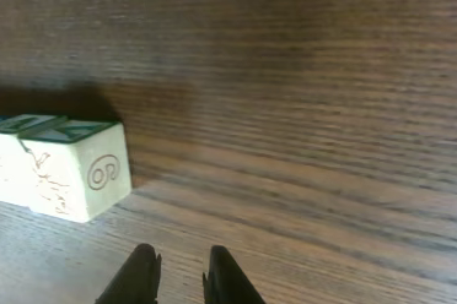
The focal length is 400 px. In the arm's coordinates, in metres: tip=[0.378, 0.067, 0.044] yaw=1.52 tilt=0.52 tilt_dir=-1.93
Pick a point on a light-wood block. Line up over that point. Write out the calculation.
Light-wood block: at (75, 152)
Spot straight below the gripper: (251, 185)
Gap right in the picture ≈ -0.055 m
Gap up in the picture ≈ 0.011 m
Picture right, in the arm's axes = (cos(yaw), sin(yaw)) = (cos(1.52), sin(1.52)) = (0.051, 0.999)
Picture up, in the arm's axes = (-sin(yaw), cos(yaw)) = (-0.999, 0.051)
Move = gap right · picture right + gap up · picture up = -0.055 · (0.051, 0.999) + 0.011 · (-0.999, 0.051) = (-0.014, -0.054) m
New position = tip + move = (0.378, 0.067) + (-0.014, -0.054) = (0.364, 0.013) m
Distance to move = √((-0.014)² + (-0.054)²) = 0.056 m
Lined up before the move (within 0.02 m)? 0.056 ≥ 0.02, so no
